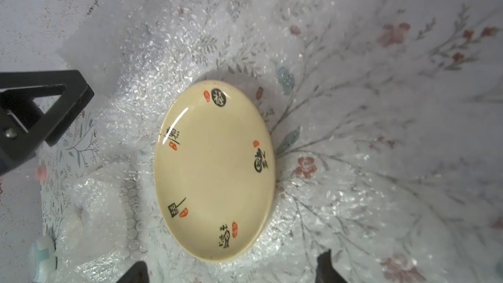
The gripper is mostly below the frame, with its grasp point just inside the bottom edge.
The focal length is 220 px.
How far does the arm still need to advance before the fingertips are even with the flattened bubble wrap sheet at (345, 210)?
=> Still 51 millimeters.
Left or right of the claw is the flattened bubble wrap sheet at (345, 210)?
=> The answer is right.
